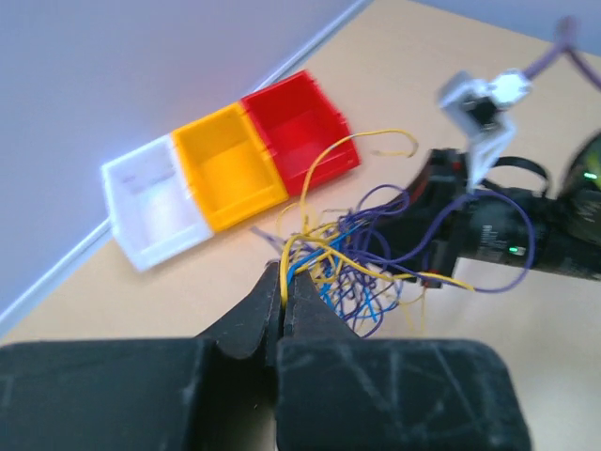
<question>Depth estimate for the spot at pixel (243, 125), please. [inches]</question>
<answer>I'd estimate 22.1 inches.</answer>
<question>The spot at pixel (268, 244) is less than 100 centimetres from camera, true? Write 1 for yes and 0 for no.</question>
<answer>1</answer>
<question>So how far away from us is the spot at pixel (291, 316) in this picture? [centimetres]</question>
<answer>The spot at pixel (291, 316) sits about 9.1 centimetres away.</answer>
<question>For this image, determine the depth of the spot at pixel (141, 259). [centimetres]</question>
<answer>I'd estimate 51.9 centimetres.</answer>
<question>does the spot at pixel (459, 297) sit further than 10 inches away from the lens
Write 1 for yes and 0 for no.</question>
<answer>1</answer>
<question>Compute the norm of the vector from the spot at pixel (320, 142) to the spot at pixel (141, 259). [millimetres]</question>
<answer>Roughly 331 millimetres.</answer>
